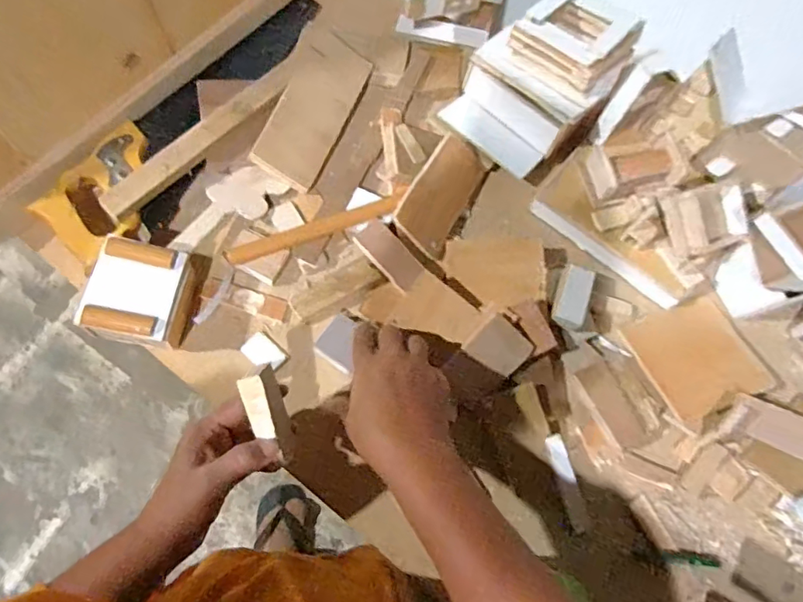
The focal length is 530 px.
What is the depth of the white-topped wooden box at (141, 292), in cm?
51.2
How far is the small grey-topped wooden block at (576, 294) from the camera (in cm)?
51.0
